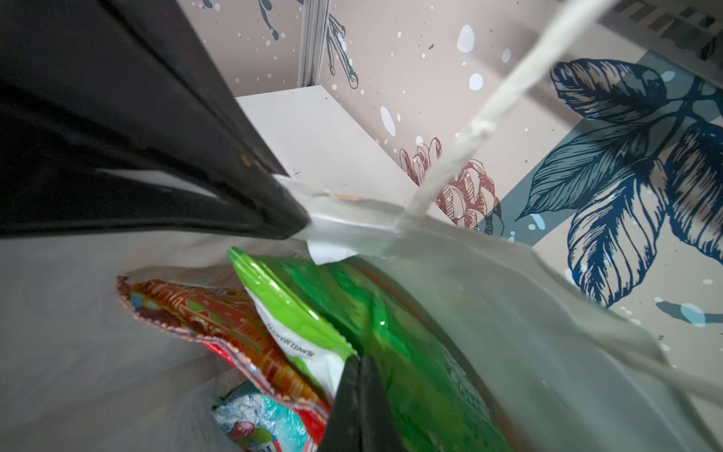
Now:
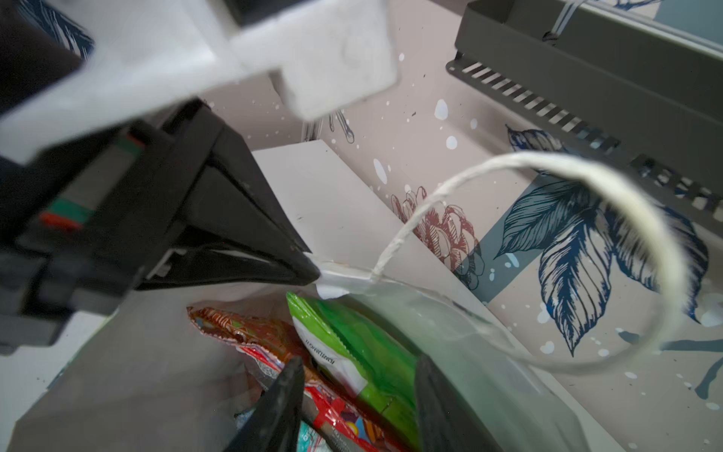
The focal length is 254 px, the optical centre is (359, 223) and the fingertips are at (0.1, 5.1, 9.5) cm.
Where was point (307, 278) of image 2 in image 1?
[286, 226]
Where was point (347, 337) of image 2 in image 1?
[343, 322]
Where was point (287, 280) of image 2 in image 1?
[249, 228]
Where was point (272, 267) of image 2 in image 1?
[221, 205]
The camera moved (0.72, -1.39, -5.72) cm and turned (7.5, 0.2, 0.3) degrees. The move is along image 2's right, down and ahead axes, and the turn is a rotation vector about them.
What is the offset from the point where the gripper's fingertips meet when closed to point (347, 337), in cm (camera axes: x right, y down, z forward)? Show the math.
Same point in image 1: (343, 322)
Lens distortion: small, but non-square pixels can throw off triangulation
Depth by eye ≈ 17.1 cm
Right of the camera ≈ -0.8 cm
Down from the camera ≈ 7.2 cm
Offset = (right, down, depth) - fingertips = (-0.8, 7.2, 17.1) - (0.1, 5.1, 9.5) = (-0.9, 2.1, 7.6) cm
Between the fingers? no
